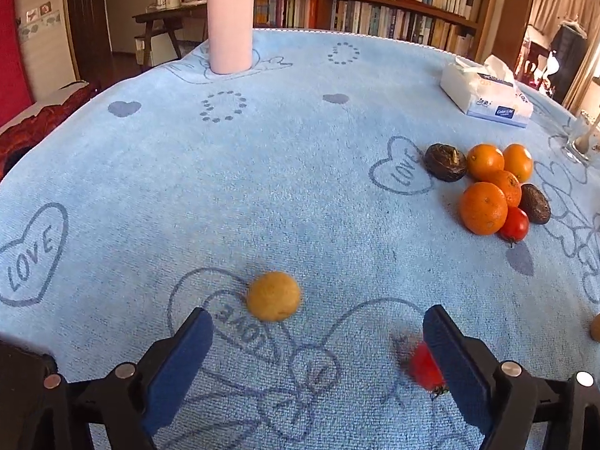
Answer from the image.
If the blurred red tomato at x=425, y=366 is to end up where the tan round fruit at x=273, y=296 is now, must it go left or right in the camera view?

Left

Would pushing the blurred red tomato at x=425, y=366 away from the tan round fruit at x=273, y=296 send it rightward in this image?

Yes

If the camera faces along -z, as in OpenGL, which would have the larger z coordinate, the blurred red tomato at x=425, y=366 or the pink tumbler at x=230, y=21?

The blurred red tomato

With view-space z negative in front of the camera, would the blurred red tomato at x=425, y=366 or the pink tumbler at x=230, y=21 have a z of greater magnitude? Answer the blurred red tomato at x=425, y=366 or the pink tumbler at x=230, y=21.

The pink tumbler

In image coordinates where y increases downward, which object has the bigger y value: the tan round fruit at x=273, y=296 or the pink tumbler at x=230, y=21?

The tan round fruit

